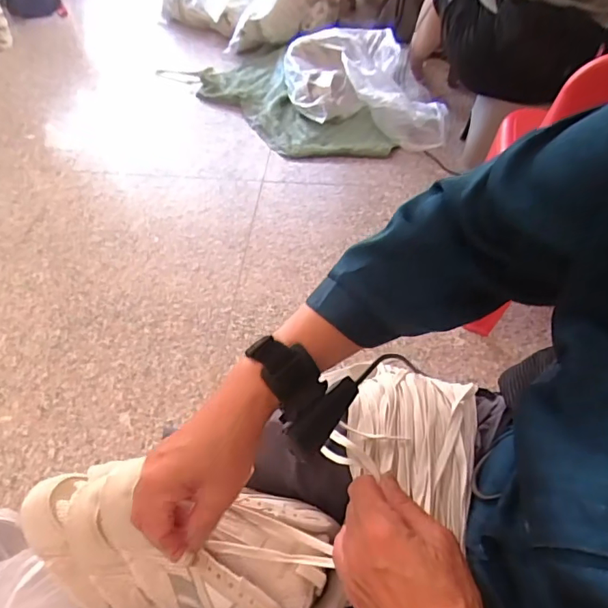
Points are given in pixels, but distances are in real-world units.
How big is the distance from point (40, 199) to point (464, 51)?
1.240 m

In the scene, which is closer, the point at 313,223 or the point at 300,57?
the point at 313,223

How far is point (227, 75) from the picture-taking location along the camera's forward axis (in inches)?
77.86

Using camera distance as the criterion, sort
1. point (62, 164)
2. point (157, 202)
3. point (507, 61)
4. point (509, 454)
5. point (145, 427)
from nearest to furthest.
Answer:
point (509, 454) < point (145, 427) < point (507, 61) < point (157, 202) < point (62, 164)

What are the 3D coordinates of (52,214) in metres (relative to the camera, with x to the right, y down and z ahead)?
(-0.707, -0.249, 1.410)

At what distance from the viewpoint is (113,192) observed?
4.909 feet

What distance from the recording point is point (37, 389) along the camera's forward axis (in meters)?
1.011

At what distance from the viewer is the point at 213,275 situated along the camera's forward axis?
4.051 ft

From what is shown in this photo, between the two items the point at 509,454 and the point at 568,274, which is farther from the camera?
the point at 509,454

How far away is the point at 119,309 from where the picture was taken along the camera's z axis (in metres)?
1.163

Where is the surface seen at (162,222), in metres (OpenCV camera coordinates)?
(-0.393, -0.224, 1.387)

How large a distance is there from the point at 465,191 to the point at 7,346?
3.568 feet

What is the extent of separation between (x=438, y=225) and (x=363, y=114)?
147.6 cm

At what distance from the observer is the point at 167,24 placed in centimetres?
249.2

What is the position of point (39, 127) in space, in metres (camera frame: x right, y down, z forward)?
(-0.922, -0.613, 1.769)

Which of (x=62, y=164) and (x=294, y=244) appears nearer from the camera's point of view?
(x=294, y=244)

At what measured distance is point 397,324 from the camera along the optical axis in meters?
0.361

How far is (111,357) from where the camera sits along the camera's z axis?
1070 millimetres

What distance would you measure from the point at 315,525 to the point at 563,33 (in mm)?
1266

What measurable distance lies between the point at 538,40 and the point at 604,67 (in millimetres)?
543

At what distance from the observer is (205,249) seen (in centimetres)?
130.9

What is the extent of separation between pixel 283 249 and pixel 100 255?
47.7 centimetres

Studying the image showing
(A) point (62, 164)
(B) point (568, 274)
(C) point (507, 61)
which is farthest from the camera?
(A) point (62, 164)
